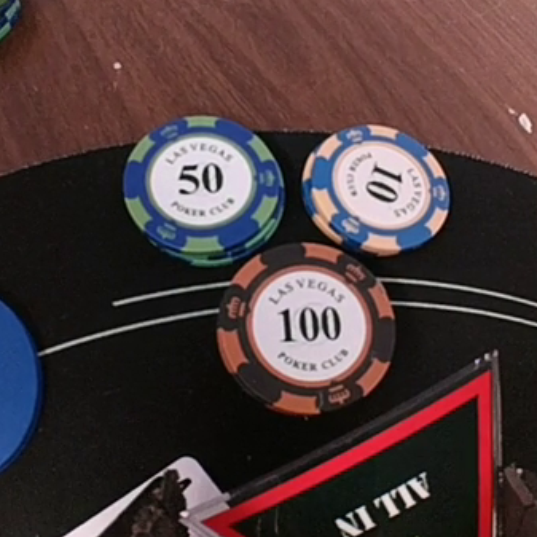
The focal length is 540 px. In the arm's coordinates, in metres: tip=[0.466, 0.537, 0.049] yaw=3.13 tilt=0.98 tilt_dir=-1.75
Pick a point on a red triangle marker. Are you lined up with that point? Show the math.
Red triangle marker: at (368, 497)
Spot straight below the gripper: (345, 505)
Gap right in the image ≈ 0.003 m
Gap up in the image ≈ 0.001 m
Image right, in the arm's axes = (cos(yaw), sin(yaw)) = (cos(3.13), sin(3.13)) = (-1.000, 0.012)
Image up, in the arm's axes = (-sin(yaw), cos(yaw)) = (-0.012, -1.000)
Move = gap right × image right + gap up × image up = 0.003 × (-1.000, 0.012) + 0.001 × (-0.012, -1.000) = (-0.003, -0.001) m
Goal = tip + move = (0.466, 0.537) + (-0.003, -0.001) = (0.463, 0.536) m
Distance to move = √((-0.003)² + (-0.001)²) = 0.003 m
Lined up (within 0.02 m)? 0.003 < 0.02, so yes
